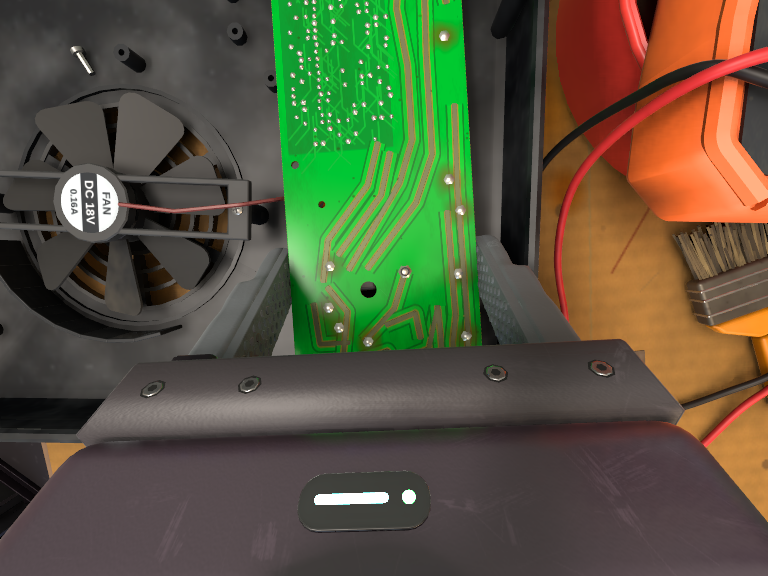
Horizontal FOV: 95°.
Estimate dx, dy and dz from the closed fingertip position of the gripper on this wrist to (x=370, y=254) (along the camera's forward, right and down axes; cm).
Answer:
(-1.1, -0.5, -0.2)

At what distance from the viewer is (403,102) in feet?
0.493

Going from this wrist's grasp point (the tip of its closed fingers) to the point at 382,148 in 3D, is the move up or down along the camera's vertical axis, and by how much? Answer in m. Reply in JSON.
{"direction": "up", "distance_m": 0.048}

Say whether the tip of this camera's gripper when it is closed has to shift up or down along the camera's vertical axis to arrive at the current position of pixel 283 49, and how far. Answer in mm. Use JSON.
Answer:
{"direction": "up", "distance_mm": 91}

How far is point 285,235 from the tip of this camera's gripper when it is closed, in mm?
56

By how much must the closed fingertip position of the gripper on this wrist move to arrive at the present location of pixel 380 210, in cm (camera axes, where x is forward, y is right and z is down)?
(-1.2, -0.1, -2.1)

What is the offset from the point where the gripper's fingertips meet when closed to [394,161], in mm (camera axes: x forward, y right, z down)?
(-13, 5, -42)

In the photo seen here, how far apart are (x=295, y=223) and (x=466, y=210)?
74mm

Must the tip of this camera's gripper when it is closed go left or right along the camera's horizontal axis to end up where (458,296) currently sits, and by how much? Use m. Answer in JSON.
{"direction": "right", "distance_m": 0.033}

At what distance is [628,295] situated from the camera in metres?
0.184

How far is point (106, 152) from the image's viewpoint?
6.82 inches

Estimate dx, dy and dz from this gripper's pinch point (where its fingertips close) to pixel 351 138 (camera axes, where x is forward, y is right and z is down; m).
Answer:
(-0.012, -0.014, -0.052)

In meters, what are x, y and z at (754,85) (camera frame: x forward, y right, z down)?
(0.087, 0.092, -0.050)

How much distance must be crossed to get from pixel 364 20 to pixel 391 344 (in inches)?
5.53

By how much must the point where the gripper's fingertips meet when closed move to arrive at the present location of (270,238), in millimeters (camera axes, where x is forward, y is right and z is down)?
(20, -59, -13)

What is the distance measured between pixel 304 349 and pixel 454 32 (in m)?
0.151

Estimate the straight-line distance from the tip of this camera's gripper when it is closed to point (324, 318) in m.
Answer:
0.038

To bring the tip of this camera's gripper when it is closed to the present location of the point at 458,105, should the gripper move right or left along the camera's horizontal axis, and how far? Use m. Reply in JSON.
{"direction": "right", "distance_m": 0.032}

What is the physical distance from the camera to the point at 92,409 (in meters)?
0.185

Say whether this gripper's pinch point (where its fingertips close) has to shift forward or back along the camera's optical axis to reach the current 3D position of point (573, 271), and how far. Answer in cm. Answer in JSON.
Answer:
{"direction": "forward", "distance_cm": 2.0}
